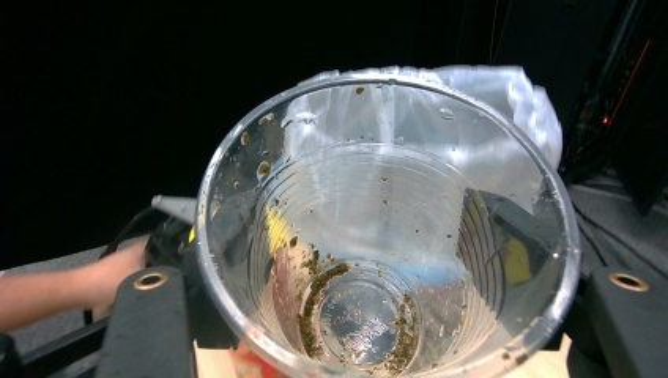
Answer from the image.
Question: What is the distance between the camera and the pale bin liner at (504, 95) in m?
Answer: 0.33 metres

Question: How far does the pale bin liner at (504, 95) sit from the spot at pixel (604, 112) in m?
Answer: 1.94 metres

Question: If I drew a straight line from the spot at pixel (202, 35) to the spot at pixel (107, 200), how long would it be in m?
Answer: 0.62 metres

